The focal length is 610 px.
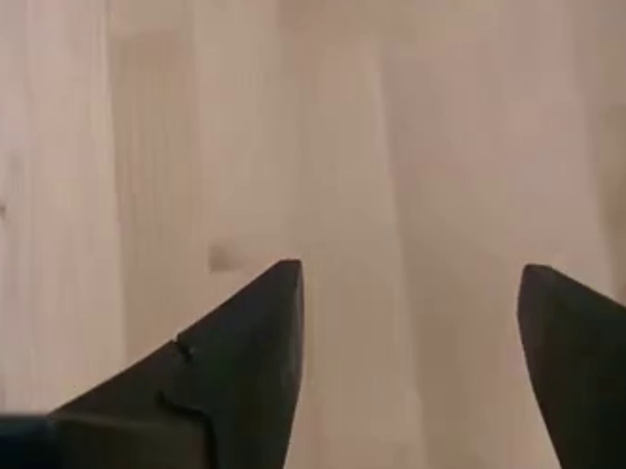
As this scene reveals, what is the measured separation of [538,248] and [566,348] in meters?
0.199

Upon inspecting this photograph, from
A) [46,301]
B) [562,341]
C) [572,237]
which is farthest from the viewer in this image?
[46,301]

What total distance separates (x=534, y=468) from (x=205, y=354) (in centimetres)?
24.3

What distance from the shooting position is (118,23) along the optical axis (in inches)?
12.76

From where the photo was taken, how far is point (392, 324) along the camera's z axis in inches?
11.26

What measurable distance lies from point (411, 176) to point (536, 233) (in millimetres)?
64

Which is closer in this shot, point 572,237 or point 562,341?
point 562,341

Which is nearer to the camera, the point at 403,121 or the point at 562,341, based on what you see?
the point at 562,341

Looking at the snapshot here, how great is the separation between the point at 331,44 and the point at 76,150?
14.4 centimetres

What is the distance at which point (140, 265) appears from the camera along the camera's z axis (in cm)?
31.3

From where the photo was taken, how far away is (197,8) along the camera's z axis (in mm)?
316

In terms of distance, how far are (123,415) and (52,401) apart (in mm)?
287

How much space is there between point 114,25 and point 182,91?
0.180ft

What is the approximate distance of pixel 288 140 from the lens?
302 millimetres

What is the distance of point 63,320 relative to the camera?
0.319 metres

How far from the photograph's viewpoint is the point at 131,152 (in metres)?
0.318

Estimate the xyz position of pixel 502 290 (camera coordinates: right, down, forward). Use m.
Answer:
(0.088, 0.025, 0.277)

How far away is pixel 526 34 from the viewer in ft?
0.923

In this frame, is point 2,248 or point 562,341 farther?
point 2,248

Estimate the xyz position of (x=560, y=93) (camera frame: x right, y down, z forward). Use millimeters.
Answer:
(117, -67, 277)

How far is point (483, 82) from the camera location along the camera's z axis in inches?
11.19

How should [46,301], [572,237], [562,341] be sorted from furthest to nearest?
[46,301] → [572,237] → [562,341]

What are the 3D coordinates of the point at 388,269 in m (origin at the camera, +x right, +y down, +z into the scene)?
(0.036, 0.016, 0.288)
